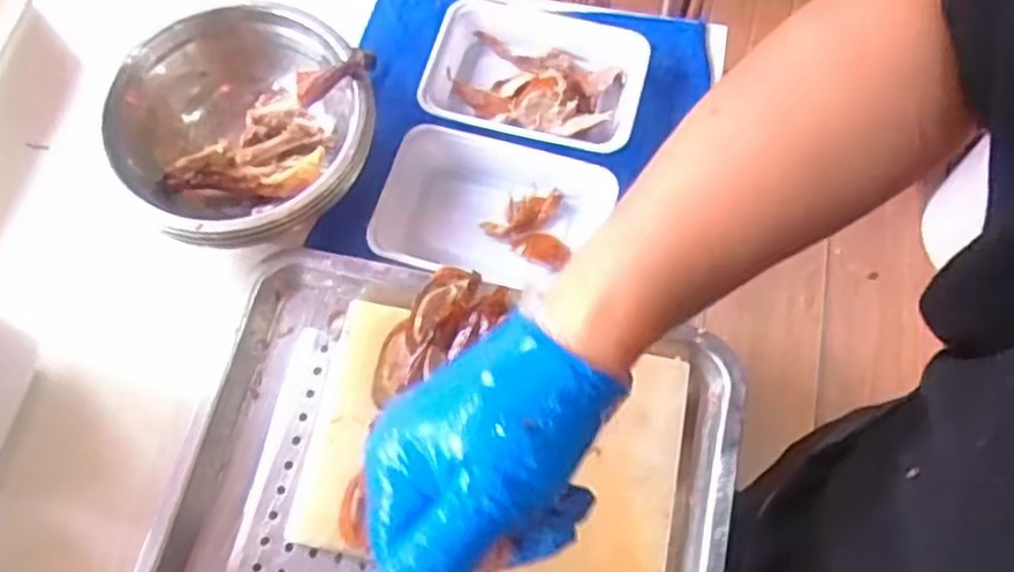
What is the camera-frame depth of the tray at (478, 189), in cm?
58.9
